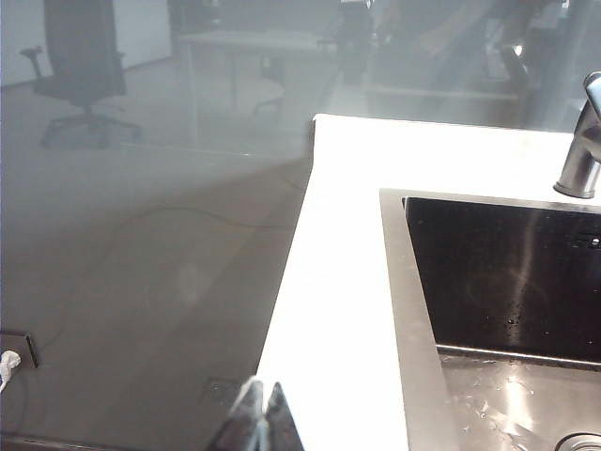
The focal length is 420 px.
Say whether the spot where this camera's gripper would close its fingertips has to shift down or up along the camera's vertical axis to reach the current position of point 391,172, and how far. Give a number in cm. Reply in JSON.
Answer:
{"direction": "up", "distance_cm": 11.2}

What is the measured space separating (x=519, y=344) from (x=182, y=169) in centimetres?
52.3

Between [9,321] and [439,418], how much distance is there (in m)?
0.862

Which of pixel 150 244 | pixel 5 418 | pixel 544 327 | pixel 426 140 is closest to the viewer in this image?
pixel 544 327

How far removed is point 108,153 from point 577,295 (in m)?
0.659

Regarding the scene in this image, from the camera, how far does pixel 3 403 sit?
90.3cm

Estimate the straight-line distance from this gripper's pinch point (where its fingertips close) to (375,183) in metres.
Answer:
0.455

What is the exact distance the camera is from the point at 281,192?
64.7 cm

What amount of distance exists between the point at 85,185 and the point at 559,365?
0.714 m

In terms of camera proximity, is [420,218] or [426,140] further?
[426,140]

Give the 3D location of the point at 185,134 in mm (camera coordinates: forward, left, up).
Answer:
(620, 179, 133)

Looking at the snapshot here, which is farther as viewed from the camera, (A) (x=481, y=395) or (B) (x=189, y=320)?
(B) (x=189, y=320)

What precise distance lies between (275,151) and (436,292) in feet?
0.974

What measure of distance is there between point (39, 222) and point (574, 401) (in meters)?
0.799

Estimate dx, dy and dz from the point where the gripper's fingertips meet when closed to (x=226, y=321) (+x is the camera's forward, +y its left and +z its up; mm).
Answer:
(668, 137, -132)

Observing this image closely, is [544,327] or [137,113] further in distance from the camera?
[137,113]

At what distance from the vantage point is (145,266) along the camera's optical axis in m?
0.724

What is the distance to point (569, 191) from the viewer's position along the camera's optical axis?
0.524 m

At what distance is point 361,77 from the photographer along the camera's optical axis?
577 millimetres

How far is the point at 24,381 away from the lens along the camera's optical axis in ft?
2.843

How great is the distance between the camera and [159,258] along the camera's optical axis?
28.15 inches

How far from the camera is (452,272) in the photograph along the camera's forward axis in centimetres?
50.8

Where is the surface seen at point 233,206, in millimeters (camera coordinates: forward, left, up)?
(663, 117, 32)

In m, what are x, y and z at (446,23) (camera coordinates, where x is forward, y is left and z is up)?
(0.541, -0.174, 0.257)

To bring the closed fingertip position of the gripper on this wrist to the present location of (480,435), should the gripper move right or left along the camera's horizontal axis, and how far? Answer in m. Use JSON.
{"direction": "right", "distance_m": 0.187}

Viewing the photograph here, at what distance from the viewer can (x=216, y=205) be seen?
2.179 feet

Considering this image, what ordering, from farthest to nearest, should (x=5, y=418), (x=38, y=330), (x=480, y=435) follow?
(x=5, y=418)
(x=38, y=330)
(x=480, y=435)
